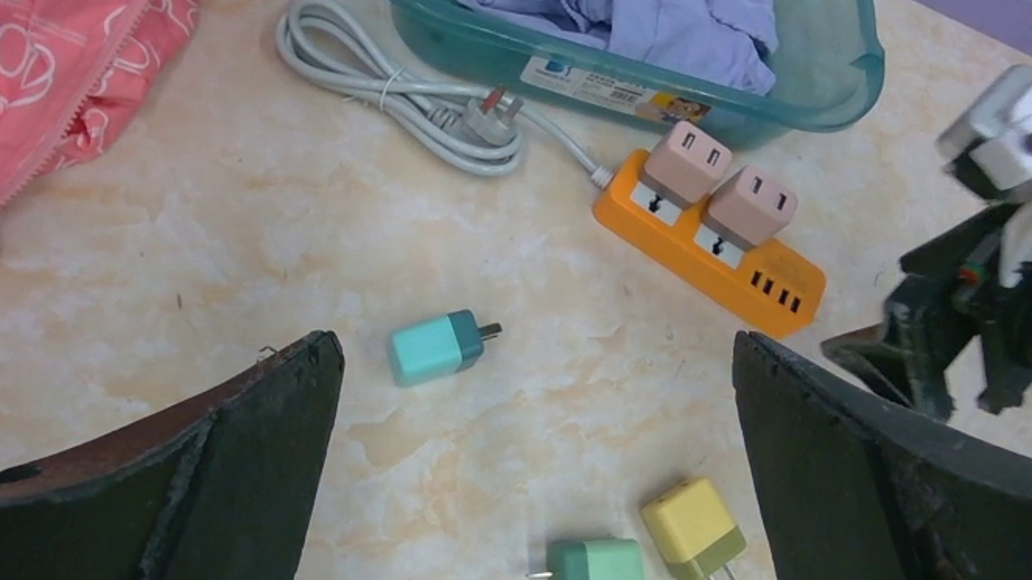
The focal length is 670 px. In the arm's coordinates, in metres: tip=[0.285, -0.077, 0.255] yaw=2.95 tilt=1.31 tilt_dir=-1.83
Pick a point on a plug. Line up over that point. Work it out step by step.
Plug: pixel (435, 349)
Spot straight below the gripper: (420, 478)
Gap right in the image ≈ -0.001 m
Gap up in the image ≈ 0.060 m
Image right, in the arm's axes = (cos(yaw), sin(yaw)) = (cos(2.95), sin(2.95)) = (-0.982, 0.190)
Image up, in the arm's axes = (-sin(yaw), cos(yaw)) = (-0.190, -0.982)
Move = gap right × image right + gap up × image up = -0.001 × (-0.982, 0.190) + 0.060 × (-0.190, -0.982) = (-0.010, -0.059) m
Target = tip + move = (0.285, -0.077) + (-0.010, -0.059) = (0.275, -0.136) m
Length of the move = √((-0.010)² + (-0.059)²) = 0.060 m
Lined up already (within 0.02 m)? 0.060 ≥ 0.02, so no
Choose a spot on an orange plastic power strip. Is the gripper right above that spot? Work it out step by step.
Orange plastic power strip: pixel (769, 290)
Spot straight below the gripper: (420, 478)
Gap right in the image ≈ 0.213 m
Gap up in the image ≈ 0.122 m
Image right, in the arm's axes = (cos(yaw), sin(yaw)) = (cos(2.95), sin(2.95)) = (-0.982, 0.190)
Image up, in the arm's axes = (-sin(yaw), cos(yaw)) = (-0.190, -0.982)
Move = gap right × image right + gap up × image up = 0.213 × (-0.982, 0.190) + 0.122 × (-0.190, -0.982) = (-0.232, -0.079) m
Target = tip + move = (0.285, -0.077) + (-0.232, -0.079) = (0.053, -0.156) m
Length of the move = √((-0.232)² + (-0.079)²) = 0.245 m
Lined up (within 0.02 m)? 0.245 ≥ 0.02, so no
